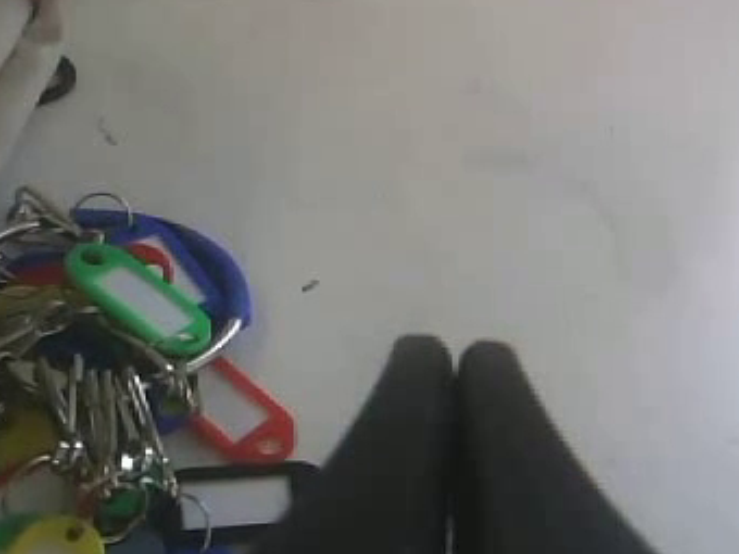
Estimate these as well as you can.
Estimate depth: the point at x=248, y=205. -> Roughly 15.0 in
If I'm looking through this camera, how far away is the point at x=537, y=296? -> Roughly 14.3 in
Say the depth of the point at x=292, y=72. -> Roughly 17.5 in
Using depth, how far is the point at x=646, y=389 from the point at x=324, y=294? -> Roughly 4.2 in
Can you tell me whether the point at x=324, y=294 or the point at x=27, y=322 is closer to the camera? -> The point at x=27, y=322
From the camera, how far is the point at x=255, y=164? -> Roughly 15.6 in
